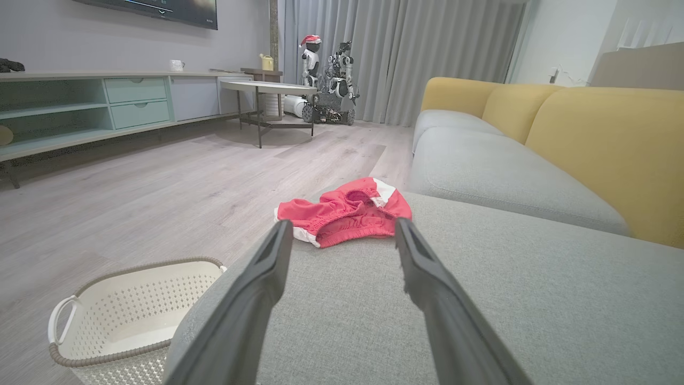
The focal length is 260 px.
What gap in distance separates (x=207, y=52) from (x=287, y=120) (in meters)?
1.120

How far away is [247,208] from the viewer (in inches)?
46.81

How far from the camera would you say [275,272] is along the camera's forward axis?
3.20 inches

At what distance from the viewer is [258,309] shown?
0.233ft

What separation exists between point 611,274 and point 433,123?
5.521 ft

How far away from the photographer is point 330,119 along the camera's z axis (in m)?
3.343

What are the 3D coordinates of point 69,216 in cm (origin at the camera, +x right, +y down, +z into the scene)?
(-109.5, 5.3, 99.7)

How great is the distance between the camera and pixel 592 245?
0.418 metres

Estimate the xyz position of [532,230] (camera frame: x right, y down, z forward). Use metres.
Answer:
(0.334, 0.047, 0.449)

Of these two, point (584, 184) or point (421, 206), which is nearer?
point (421, 206)

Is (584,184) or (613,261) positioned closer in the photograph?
(613,261)

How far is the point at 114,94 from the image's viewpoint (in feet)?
4.873

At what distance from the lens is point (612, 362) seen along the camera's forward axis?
0.235 meters

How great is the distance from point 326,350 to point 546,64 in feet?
9.345

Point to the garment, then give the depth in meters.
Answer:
[344, 212], 0.402 meters

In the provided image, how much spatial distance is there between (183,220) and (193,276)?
1.677ft

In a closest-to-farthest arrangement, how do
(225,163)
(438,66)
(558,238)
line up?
(558,238) < (225,163) < (438,66)

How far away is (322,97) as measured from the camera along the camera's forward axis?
10.936ft
